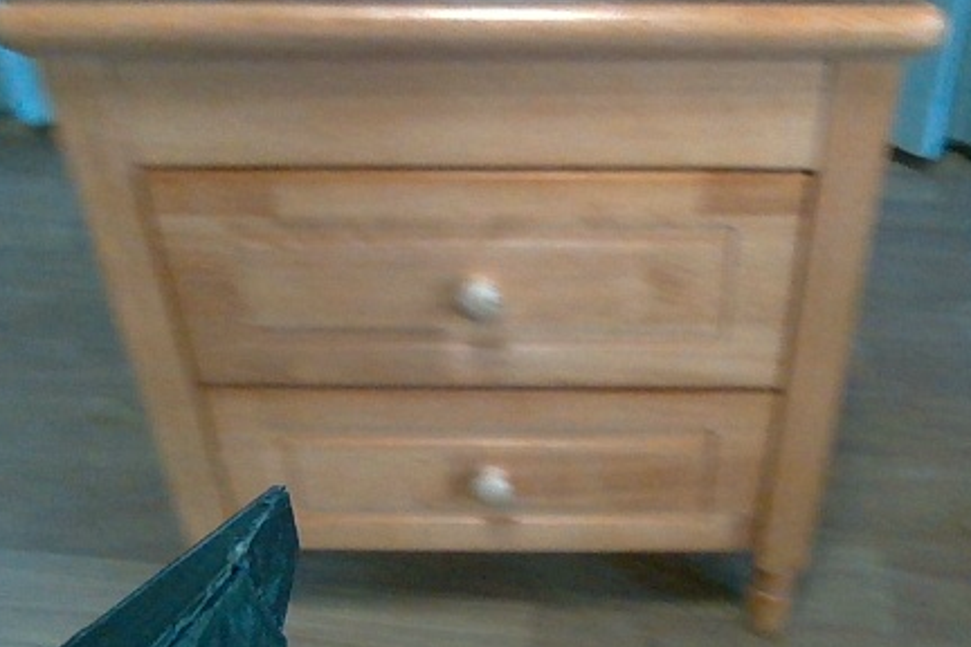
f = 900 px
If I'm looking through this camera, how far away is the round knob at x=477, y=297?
Approx. 52cm
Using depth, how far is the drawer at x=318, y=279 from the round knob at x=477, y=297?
Approx. 9cm
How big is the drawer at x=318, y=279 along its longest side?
Approx. 36cm
